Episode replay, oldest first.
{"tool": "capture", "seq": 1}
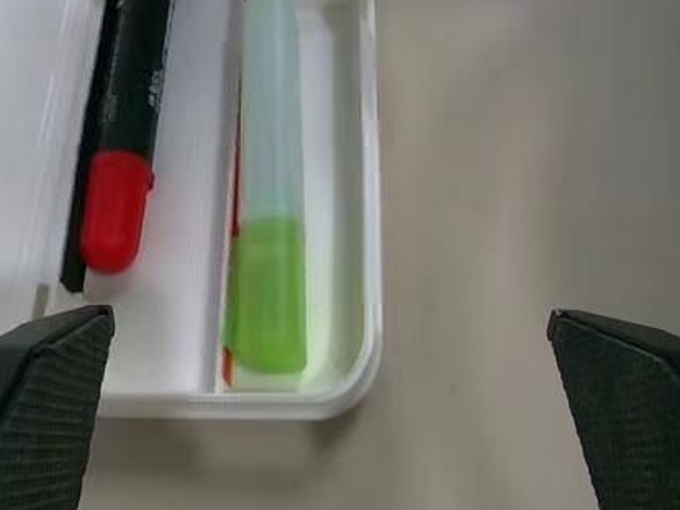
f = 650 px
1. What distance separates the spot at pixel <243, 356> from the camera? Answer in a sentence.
From the lens, the spot at pixel <243, 356> is about 0.154 m away.
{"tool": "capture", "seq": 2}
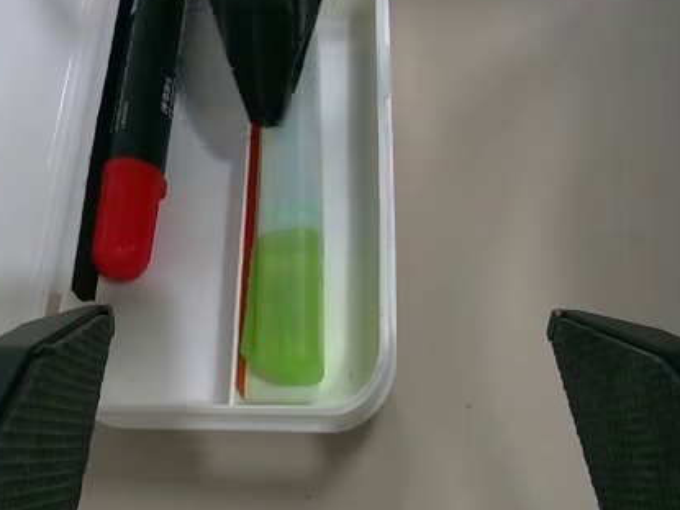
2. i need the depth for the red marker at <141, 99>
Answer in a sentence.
Relative to the camera, the red marker at <141, 99> sits at a depth of 0.163 m.
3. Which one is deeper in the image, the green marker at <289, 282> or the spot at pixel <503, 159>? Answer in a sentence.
From the camera's viewpoint, the farther of the spot at pixel <503, 159> and the green marker at <289, 282> is the spot at pixel <503, 159>.
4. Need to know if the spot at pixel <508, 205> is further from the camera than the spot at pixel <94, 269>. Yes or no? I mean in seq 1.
Yes.
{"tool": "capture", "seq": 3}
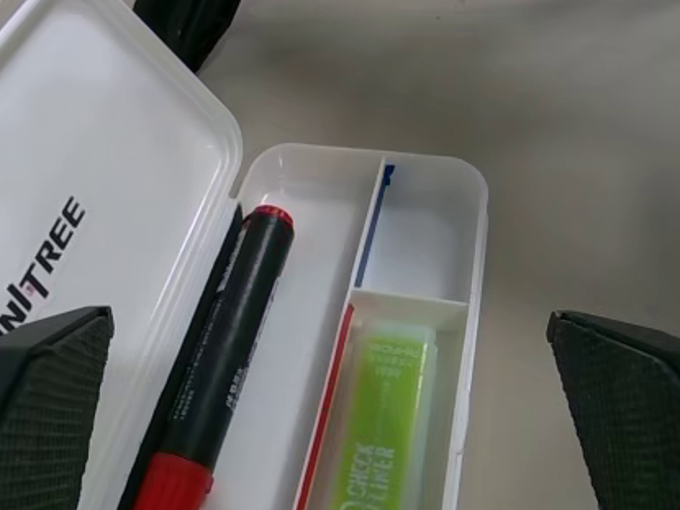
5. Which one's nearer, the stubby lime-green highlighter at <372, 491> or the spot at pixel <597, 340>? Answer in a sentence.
Depth-wise, of the stubby lime-green highlighter at <372, 491> and the spot at pixel <597, 340>, the nearer is the spot at pixel <597, 340>.
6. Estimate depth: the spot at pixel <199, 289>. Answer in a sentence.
From the look of it, the spot at pixel <199, 289> is 0.183 m from the camera.
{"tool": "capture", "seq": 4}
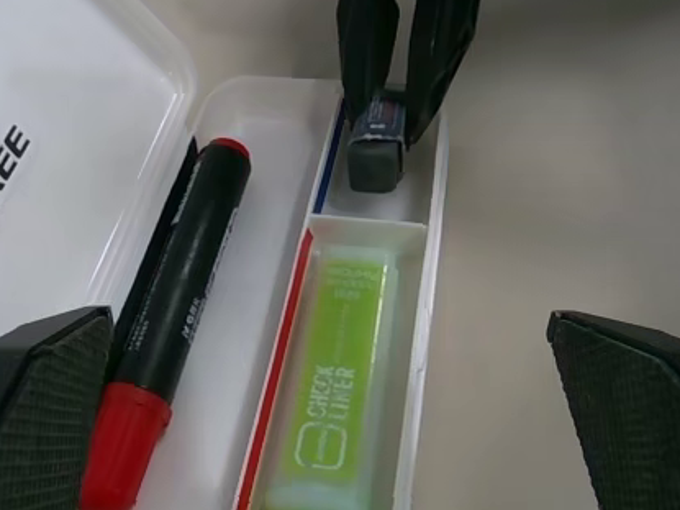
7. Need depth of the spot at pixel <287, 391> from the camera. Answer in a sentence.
The camera sees the spot at pixel <287, 391> at a depth of 0.161 m.
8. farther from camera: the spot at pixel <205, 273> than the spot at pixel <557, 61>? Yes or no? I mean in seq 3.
No.
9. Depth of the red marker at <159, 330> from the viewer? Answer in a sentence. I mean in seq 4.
The red marker at <159, 330> appears at a camera distance of 0.157 m.
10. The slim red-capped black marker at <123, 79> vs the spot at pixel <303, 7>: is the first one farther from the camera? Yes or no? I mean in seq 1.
No.
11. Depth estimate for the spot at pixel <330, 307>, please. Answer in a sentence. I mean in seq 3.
Along the camera's viewing axis, the spot at pixel <330, 307> is 0.200 m out.
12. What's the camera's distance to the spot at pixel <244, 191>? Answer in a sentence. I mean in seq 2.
From where the picture was taken, the spot at pixel <244, 191> is about 0.169 m away.
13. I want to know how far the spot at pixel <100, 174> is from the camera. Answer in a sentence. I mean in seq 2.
The camera is separated from the spot at pixel <100, 174> by 0.161 m.
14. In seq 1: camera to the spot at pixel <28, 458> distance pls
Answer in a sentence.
Looking through the camera, the spot at pixel <28, 458> is about 0.067 m away.
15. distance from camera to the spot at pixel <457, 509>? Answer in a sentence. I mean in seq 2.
From the look of it, the spot at pixel <457, 509> is 0.148 m from the camera.
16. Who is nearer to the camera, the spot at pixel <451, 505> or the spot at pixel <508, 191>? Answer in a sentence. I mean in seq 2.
Of the two, the spot at pixel <451, 505> and the spot at pixel <508, 191>, the one nearest the camera is the spot at pixel <451, 505>.
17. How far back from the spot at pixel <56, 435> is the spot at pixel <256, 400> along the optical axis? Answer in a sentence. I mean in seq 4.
The depth of the spot at pixel <256, 400> exceeds that of the spot at pixel <56, 435> by 0.094 m.
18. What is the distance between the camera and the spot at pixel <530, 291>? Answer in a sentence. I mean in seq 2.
Relative to the camera, the spot at pixel <530, 291> sits at a depth of 0.169 m.
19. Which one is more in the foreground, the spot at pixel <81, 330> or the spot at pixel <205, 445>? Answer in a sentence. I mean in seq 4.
From the camera's viewpoint, the closer of the spot at pixel <81, 330> and the spot at pixel <205, 445> is the spot at pixel <81, 330>.
